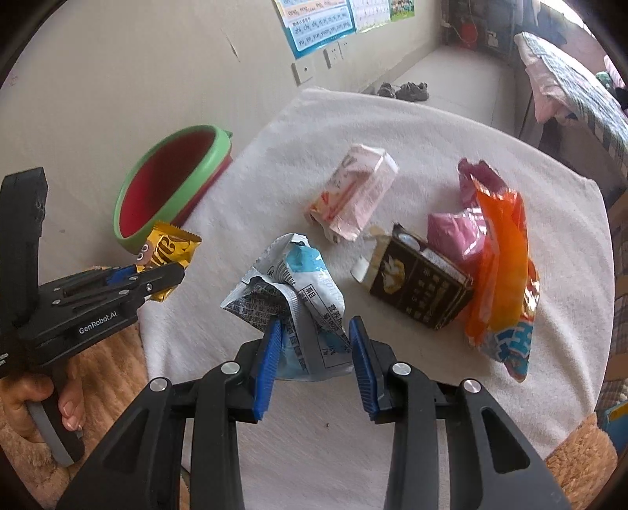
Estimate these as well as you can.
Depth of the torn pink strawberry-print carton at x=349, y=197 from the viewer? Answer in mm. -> 192 mm.
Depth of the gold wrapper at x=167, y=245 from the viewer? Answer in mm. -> 169 mm.
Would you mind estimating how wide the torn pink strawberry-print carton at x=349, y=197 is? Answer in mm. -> 47 mm.
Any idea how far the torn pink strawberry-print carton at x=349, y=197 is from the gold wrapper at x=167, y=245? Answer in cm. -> 15.6 cm.
